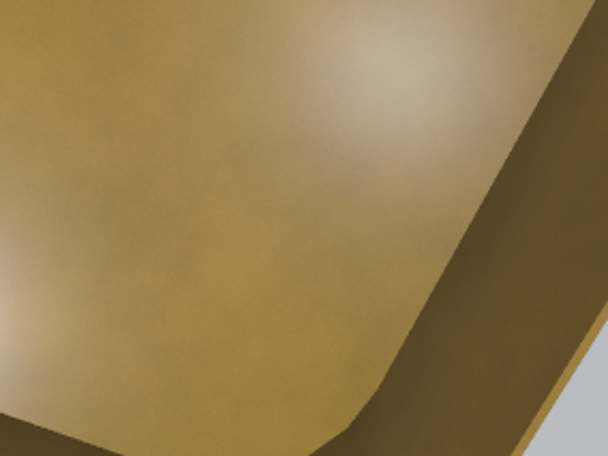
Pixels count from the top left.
What's the straight distance from the bin near (112,210) over to pixel (570,153) (cm)? Round it. Tell me briefly. Pixel (570,153) lies at a distance from the bin near (112,210) of about 12 cm.
What's the straight distance from pixel (153,48) over to pixel (180,330) (cm)? Round it. Tell me briefly. Pixel (180,330) lies at a distance from pixel (153,48) of about 8 cm.
What's the straight distance from pixel (579,328) over to pixel (347,116) (cm)? Round it. Tell me briefly. Pixel (347,116) lies at a distance from pixel (579,328) of about 9 cm.
Give the depth of pixel (570,153) relative to the camera. Give it in cm. Round it. Tell me briefly. The camera sees pixel (570,153) at a depth of 28 cm.
